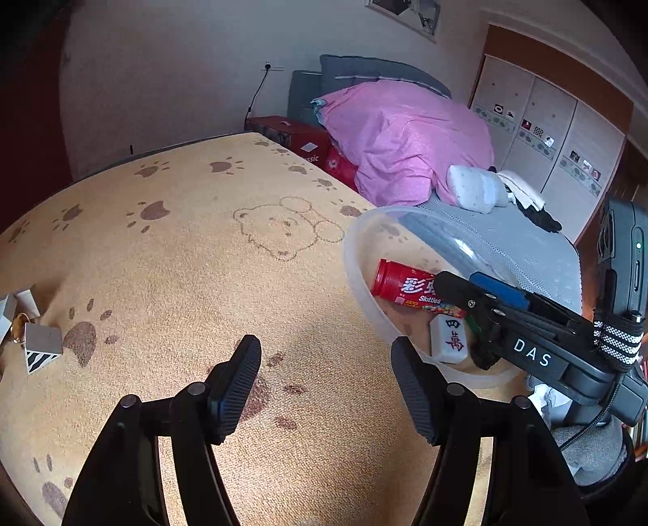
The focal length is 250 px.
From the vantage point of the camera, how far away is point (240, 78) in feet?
3.74

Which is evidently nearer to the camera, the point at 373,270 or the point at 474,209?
the point at 373,270

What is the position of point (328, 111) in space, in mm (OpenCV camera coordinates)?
(24, -1002, 1292)

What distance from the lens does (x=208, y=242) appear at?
0.750ft

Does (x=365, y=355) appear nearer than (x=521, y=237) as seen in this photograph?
Yes

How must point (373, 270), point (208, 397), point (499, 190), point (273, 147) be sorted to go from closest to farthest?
point (208, 397) → point (373, 270) → point (273, 147) → point (499, 190)

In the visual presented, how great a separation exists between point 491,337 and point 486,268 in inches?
8.53

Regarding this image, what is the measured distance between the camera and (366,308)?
0.569 feet

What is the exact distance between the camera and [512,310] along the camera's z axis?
0.11 meters

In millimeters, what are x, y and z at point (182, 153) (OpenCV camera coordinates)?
(-258, -221, 361)

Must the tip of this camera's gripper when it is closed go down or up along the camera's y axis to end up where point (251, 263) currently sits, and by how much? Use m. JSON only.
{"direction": "up", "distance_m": 0.046}

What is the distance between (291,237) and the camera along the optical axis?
0.26 m

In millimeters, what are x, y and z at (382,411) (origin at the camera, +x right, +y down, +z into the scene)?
(41, 96, 154)

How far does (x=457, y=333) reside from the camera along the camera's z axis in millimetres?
189

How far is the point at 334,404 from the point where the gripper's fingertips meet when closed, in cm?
5.7

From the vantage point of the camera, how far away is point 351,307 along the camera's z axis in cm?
21.1

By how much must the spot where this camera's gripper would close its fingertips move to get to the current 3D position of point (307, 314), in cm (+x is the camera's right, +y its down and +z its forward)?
(-1.3, -0.3, 6.7)

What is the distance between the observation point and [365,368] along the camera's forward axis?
0.574ft

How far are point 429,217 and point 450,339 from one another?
17.3 centimetres

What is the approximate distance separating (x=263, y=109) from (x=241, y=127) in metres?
0.20

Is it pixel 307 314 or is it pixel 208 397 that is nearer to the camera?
pixel 208 397

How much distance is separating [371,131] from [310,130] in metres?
0.35

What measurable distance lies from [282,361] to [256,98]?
1725mm

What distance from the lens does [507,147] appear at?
2365mm

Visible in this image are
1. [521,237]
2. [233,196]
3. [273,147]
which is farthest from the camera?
[521,237]

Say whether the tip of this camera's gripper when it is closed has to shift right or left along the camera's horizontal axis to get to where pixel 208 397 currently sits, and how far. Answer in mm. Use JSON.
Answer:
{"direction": "left", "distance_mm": 38}

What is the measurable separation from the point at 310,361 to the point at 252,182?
0.851 ft
